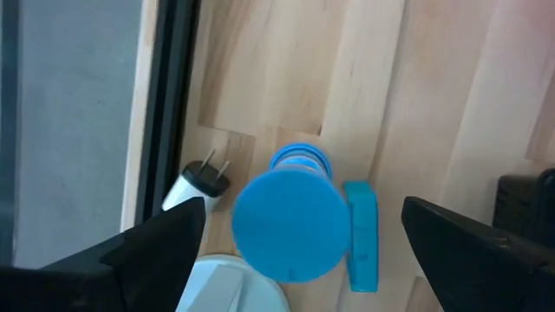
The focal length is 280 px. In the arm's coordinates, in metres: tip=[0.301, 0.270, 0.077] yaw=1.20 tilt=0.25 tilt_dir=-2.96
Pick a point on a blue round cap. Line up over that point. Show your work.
Blue round cap: pixel (290, 224)
Spot straight below the gripper: (306, 207)
Offset right in the picture ≈ -0.006 m
Offset up in the picture ≈ -0.002 m
Picture right, in the arm's axes = (cos(yaw), sin(yaw)) = (cos(1.20), sin(1.20)) = (0.362, 0.932)
Picture up, in the arm's axes = (-sin(yaw), cos(yaw)) = (-0.932, 0.362)
Move = offset right · picture right + offset up · picture up = -0.006 · (0.362, 0.932) + (-0.002) · (-0.932, 0.362) = (0.000, -0.006) m
Target = tip + move = (0.301, 0.270) + (0.000, -0.006) = (0.301, 0.264) m
Length of the move = √(0.000² + (-0.006)²) = 0.006 m
Already lined up (within 0.02 m)? 0.006 < 0.02, so yes
